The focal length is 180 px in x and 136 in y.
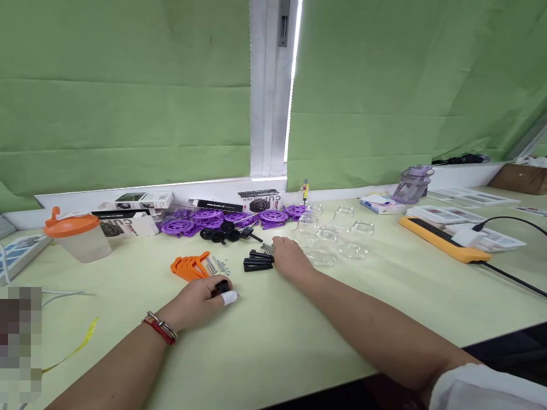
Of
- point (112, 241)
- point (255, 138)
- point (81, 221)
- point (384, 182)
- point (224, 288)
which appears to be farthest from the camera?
point (384, 182)

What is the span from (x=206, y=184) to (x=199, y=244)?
267 millimetres

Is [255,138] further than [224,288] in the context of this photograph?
Yes

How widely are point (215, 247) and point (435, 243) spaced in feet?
1.896

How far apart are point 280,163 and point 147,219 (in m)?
0.546

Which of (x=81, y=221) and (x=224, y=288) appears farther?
(x=81, y=221)

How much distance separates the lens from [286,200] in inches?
29.54

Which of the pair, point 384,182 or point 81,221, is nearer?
point 81,221

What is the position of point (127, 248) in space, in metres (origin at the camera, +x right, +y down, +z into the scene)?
(-0.397, 0.156, 0.450)

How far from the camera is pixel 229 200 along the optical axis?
0.659 m

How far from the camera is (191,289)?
0.882 ft

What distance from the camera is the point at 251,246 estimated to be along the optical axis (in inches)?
18.99

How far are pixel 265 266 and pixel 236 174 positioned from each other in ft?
1.378

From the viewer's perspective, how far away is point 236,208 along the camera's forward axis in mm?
615

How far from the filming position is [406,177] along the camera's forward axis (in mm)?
833

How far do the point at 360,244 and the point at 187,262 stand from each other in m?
0.436

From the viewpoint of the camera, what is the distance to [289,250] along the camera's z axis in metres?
0.372

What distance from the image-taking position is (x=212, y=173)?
0.622 m

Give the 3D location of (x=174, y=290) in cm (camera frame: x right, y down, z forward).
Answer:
(-19.5, 22.5, 33.6)

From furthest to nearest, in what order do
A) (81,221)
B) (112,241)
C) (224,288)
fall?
(112,241) > (81,221) > (224,288)

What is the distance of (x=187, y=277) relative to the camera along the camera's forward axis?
36.5 centimetres

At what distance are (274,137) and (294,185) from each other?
0.821ft

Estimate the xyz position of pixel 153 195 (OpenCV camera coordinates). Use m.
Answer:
(-0.374, -0.038, 0.523)
